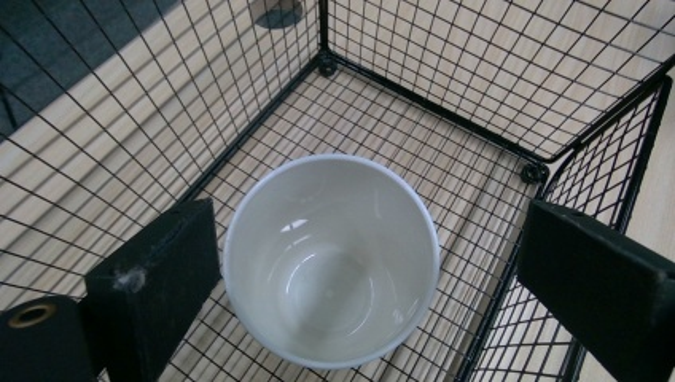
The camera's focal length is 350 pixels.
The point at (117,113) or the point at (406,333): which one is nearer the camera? point at (406,333)
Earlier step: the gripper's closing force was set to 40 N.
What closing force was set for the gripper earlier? The closing force was set to 40 N.
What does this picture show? An empty white cup or bowl sits inside a black wire mesh basket, with dark gripper fingers on either side.
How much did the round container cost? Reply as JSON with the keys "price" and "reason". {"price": null, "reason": "The photo can't show what it cost."}
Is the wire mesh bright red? No, it's black.
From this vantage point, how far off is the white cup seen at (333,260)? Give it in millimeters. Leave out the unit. 220
